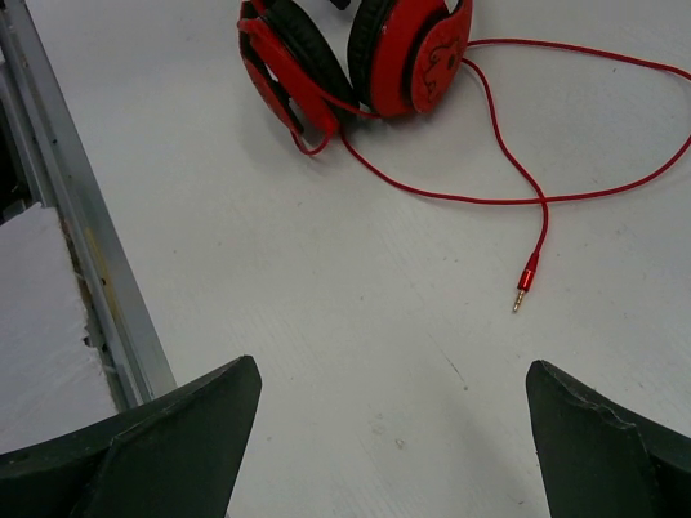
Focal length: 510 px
1. whats the distance to the headphones near (408, 44) from the gripper fingers
Answer in centimetres.
24.4
